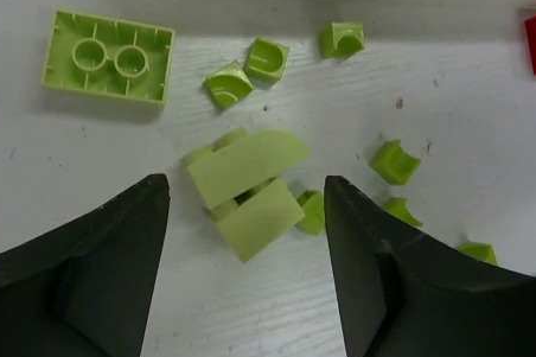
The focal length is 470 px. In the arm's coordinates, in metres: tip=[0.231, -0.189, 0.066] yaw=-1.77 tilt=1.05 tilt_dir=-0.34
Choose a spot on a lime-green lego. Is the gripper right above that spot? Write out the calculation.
Lime-green lego: at (97, 56)
Going straight down, the gripper lands at: (236, 188)
Error right in the picture ~ -0.055 m
Error up in the picture ~ 0.054 m
Picture right, in the arm's axes = (cos(yaw), sin(yaw)) = (cos(-1.77), sin(-1.77)) = (-0.198, -0.980)
Picture up, in the arm's axes = (-sin(yaw), cos(yaw)) = (0.980, -0.198)
Move = error right * picture right + error up * picture up = -0.055 * (-0.198, -0.980) + 0.054 * (0.980, -0.198) = (0.064, 0.043) m
Target = tip + move = (0.231, -0.189) + (0.064, 0.043) = (0.295, -0.146) m
Length of the move = sqrt(0.064**2 + 0.043**2) = 0.077 m
Lined up (within 0.02 m)? 0.077 >= 0.02, so no
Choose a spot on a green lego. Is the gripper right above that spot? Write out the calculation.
Green lego: at (343, 39)
Going straight down, the gripper lands at: (236, 188)
Error right in the picture ~ 0.054 m
Error up in the picture ~ 0.070 m
Picture right, in the arm's axes = (cos(yaw), sin(yaw)) = (cos(-1.77), sin(-1.77)) = (-0.198, -0.980)
Picture up, in the arm's axes = (-sin(yaw), cos(yaw)) = (0.980, -0.198)
Move = error right * picture right + error up * picture up = 0.054 * (-0.198, -0.980) + 0.070 * (0.980, -0.198) = (0.058, -0.067) m
Target = tip + move = (0.231, -0.189) + (0.058, -0.067) = (0.289, -0.256) m
Length of the move = sqrt(0.058**2 + (-0.067)**2) = 0.089 m
Lined up (within 0.02 m)? 0.089 >= 0.02, so no
